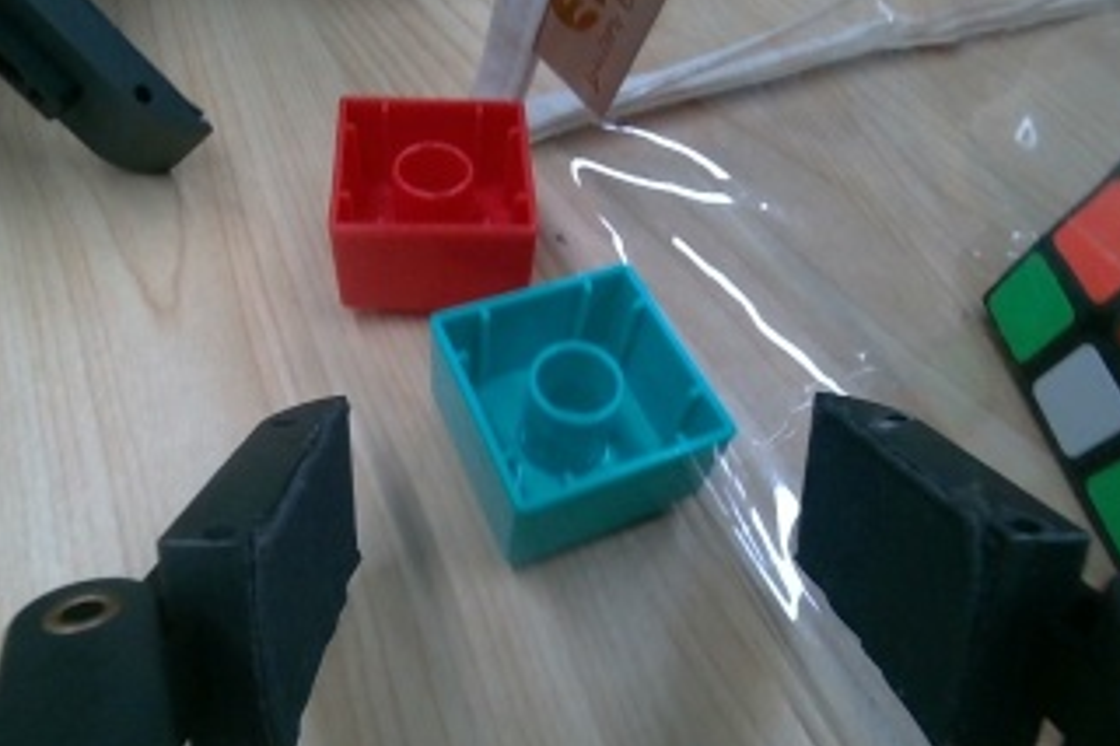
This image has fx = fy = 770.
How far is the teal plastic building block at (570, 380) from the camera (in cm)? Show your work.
Physical size ≈ 3.7 cm
Endpoints: (531, 289), (632, 524)
Size in pixels = √((632 - 531)² + (524 - 289)²) = 256 px
Distance from the camera = focal length · physical size / size in pixels = 770 · 3.7 / 256 = 11.1 cm
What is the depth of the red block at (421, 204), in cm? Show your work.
Physical size ≈ 3.1 cm
Endpoints: (330, 204), (533, 204)
Size in pixels = 533 - 330 = 203 px
Distance from the camera = focal length · physical size / size in pixels = 770 · 3.1 / 203 = 11.8 cm
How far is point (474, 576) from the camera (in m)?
0.110
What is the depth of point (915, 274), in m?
0.148
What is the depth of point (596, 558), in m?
0.112
